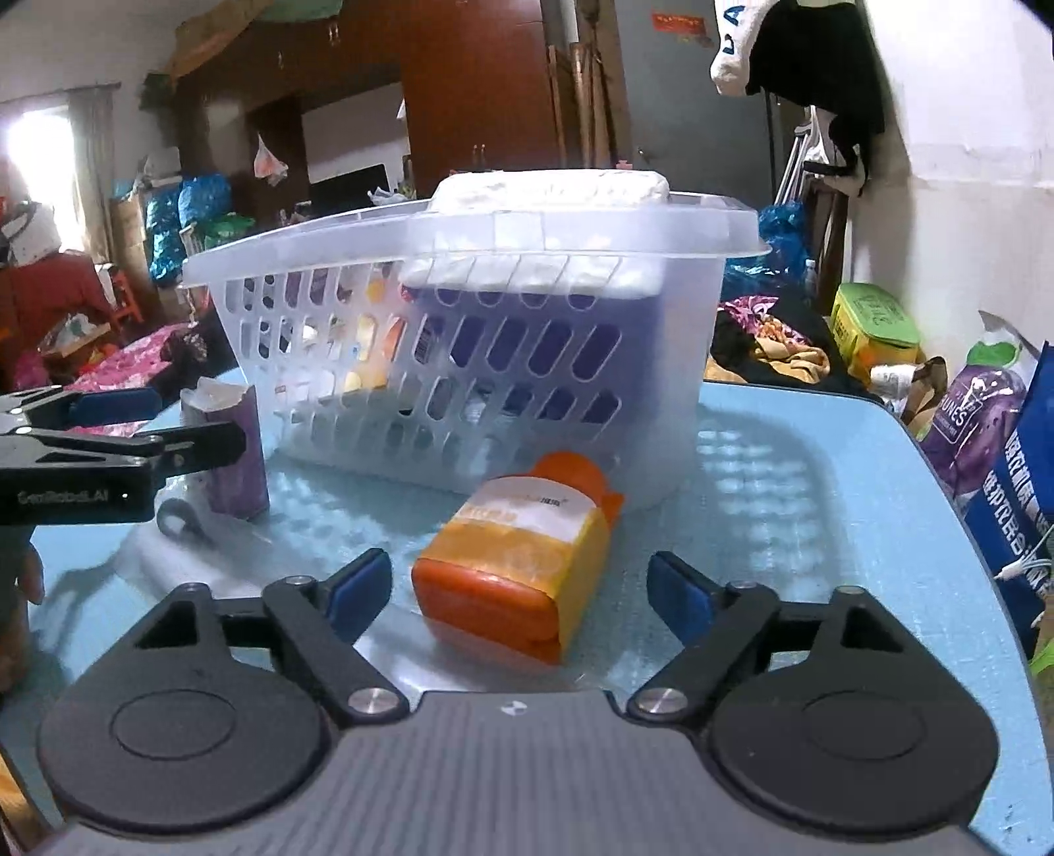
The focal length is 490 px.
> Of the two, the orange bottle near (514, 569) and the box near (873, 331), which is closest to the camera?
The orange bottle.
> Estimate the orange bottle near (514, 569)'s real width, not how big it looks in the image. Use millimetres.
52 millimetres.
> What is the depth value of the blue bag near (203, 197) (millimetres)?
2320 millimetres.
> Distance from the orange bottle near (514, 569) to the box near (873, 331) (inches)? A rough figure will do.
42 inches.
